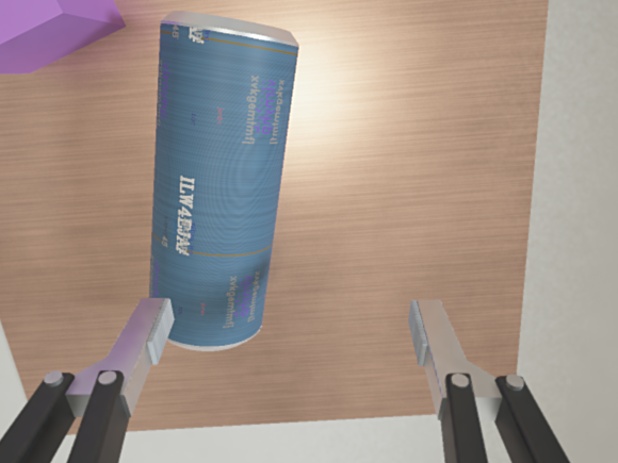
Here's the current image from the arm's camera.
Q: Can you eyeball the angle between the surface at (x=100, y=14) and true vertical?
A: 0 deg.
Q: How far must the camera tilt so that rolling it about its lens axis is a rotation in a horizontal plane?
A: 19 deg.
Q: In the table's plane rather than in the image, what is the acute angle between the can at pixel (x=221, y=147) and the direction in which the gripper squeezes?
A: 81 deg.
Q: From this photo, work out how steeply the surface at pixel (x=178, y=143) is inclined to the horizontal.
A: 28 deg.
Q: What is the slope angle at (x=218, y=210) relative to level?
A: 12 deg.
